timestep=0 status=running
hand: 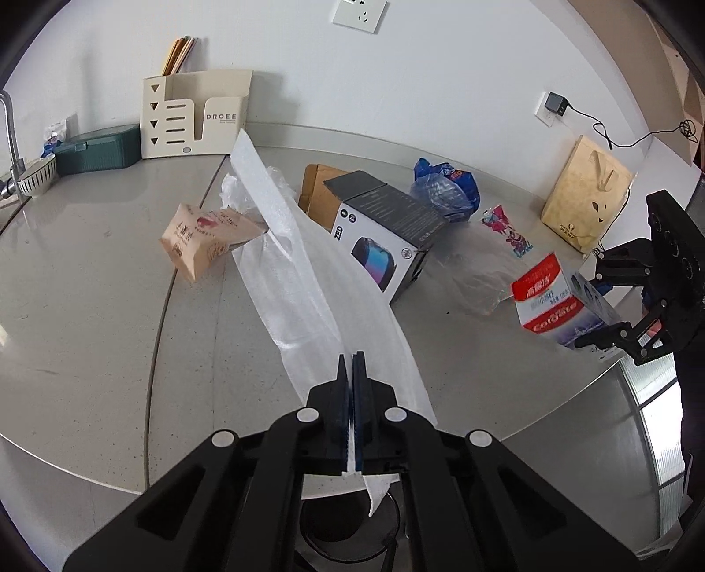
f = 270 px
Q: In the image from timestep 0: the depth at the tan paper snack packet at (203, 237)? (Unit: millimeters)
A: 211
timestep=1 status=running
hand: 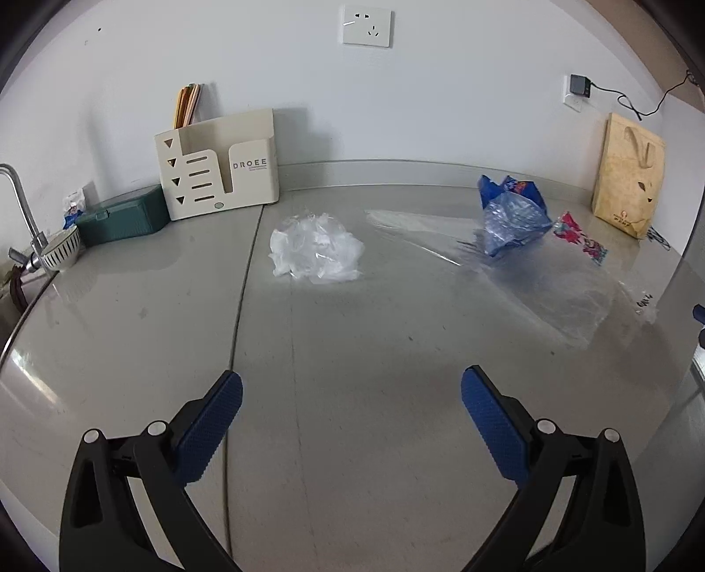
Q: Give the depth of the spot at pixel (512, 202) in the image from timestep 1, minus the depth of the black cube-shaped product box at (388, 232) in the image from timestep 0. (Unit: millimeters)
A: 37
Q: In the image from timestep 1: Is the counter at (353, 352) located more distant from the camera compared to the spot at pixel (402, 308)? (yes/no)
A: No
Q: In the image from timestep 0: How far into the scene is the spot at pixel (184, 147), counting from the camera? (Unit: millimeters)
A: 380
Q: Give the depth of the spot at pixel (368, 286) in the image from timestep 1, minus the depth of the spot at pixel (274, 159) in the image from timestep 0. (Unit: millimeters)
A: -186
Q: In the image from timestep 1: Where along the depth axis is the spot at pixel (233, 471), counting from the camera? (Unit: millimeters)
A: 130
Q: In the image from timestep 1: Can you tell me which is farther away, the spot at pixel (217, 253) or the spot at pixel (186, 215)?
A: spot at pixel (186, 215)
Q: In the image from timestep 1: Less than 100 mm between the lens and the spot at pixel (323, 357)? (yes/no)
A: No
